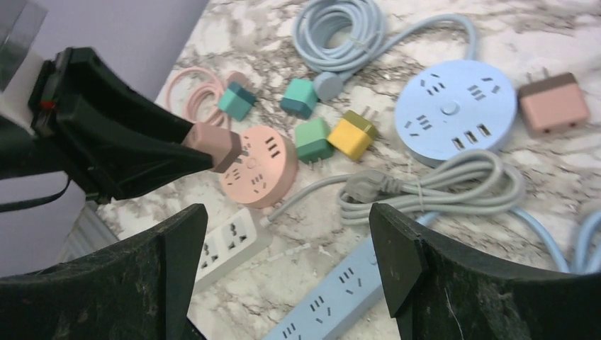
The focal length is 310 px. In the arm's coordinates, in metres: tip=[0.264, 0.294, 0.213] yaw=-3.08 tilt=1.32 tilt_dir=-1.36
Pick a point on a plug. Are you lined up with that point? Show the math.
Plug: pixel (555, 112)
Spot straight below the gripper: (392, 256)
Gap right in the image ≈ 0.158 m
Gap up in the image ≈ 0.101 m
Image right, in the arm's axes = (cos(yaw), sin(yaw)) = (cos(-3.08), sin(-3.08)) = (-0.998, -0.062)
Image up, in the arm's axes = (-sin(yaw), cos(yaw)) = (0.062, -0.998)
Move = gap right × image right + gap up × image up = 0.158 × (-0.998, -0.062) + 0.101 × (0.062, -0.998) = (-0.151, -0.111) m
Goal = tip + move = (0.264, 0.294) + (-0.151, -0.111) = (0.113, 0.183) m
Distance to move = √((-0.151)² + (-0.111)²) = 0.187 m
Lined up (within 0.02 m)? 0.187 ≥ 0.02, so no
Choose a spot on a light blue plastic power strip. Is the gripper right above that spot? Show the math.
Light blue plastic power strip: pixel (349, 292)
Spot straight below the gripper: (392, 256)
Gap right in the image ≈ -0.036 m
Gap up in the image ≈ -0.034 m
Image right, in the arm's axes = (cos(yaw), sin(yaw)) = (cos(-3.08), sin(-3.08)) = (-0.998, -0.062)
Image up, in the arm's axes = (-sin(yaw), cos(yaw)) = (0.062, -0.998)
Move = gap right × image right + gap up × image up = -0.036 × (-0.998, -0.062) + (-0.034) × (0.062, -0.998) = (0.034, 0.036) m
Goal = tip + move = (0.264, 0.294) + (0.034, 0.036) = (0.298, 0.330) m
Distance to move = √(0.034² + 0.036²) = 0.050 m
Lined up (within 0.02 m)? 0.050 ≥ 0.02, so no
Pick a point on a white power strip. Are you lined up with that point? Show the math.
White power strip: pixel (239, 239)
Spot straight below the gripper: (392, 256)
Gap right in the image ≈ -0.175 m
Gap up in the image ≈ 0.030 m
Image right, in the arm's axes = (cos(yaw), sin(yaw)) = (cos(-3.08), sin(-3.08)) = (-0.998, -0.062)
Image up, in the arm's axes = (-sin(yaw), cos(yaw)) = (0.062, -0.998)
Move = gap right × image right + gap up × image up = -0.175 × (-0.998, -0.062) + 0.030 × (0.062, -0.998) = (0.177, -0.019) m
Goal = tip + move = (0.264, 0.294) + (0.177, -0.019) = (0.441, 0.275) m
Distance to move = √(0.177² + (-0.019)²) = 0.178 m
Lined up (within 0.02 m)? 0.178 ≥ 0.02, so no
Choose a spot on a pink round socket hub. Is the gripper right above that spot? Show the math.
Pink round socket hub: pixel (257, 180)
Spot straight below the gripper: (392, 256)
Gap right in the image ≈ -0.150 m
Gap up in the image ≈ 0.101 m
Image right, in the arm's axes = (cos(yaw), sin(yaw)) = (cos(-3.08), sin(-3.08)) = (-0.998, -0.062)
Image up, in the arm's axes = (-sin(yaw), cos(yaw)) = (0.062, -0.998)
Move = gap right × image right + gap up × image up = -0.150 × (-0.998, -0.062) + 0.101 × (0.062, -0.998) = (0.156, -0.091) m
Goal = tip + move = (0.264, 0.294) + (0.156, -0.091) = (0.420, 0.203) m
Distance to move = √(0.156² + (-0.091)²) = 0.181 m
Lined up (within 0.02 m)? 0.181 ≥ 0.02, so no
